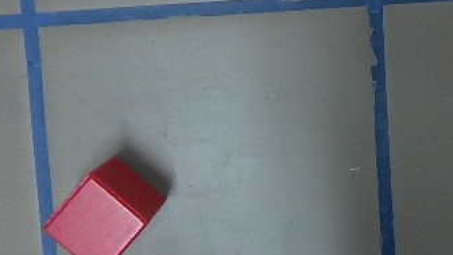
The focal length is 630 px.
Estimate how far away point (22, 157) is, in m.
0.445
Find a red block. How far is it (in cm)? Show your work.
Pixel: (113, 204)
Opposite edges: (71, 253), (137, 175)
Size in the image = sqrt((137 - 71)^2 + (253 - 175)^2) = 102 px
Actual size: about 6.5 cm
Depth = focal length * actual size / size in the image = 630 * 6.5 / 102 = 40.1 cm
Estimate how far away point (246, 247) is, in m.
0.449
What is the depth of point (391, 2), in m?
0.436
